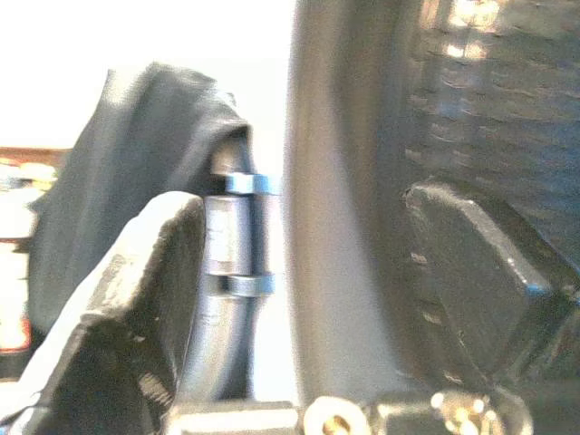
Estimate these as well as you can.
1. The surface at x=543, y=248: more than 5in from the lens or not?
No.
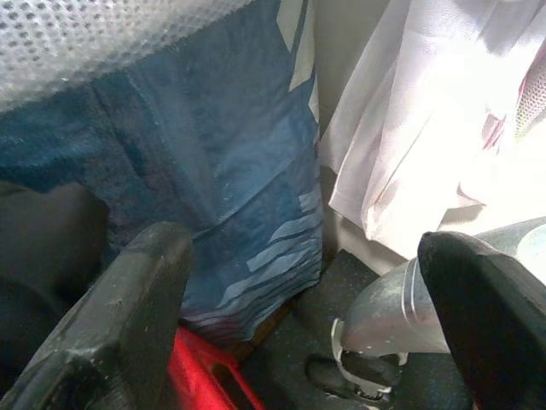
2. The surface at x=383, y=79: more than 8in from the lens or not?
Yes.
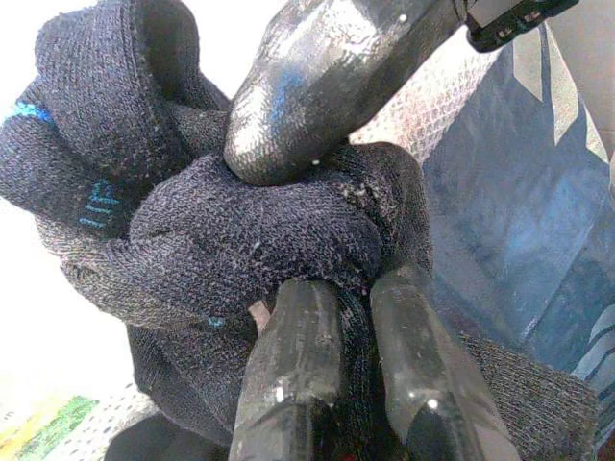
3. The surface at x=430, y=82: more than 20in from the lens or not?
No.
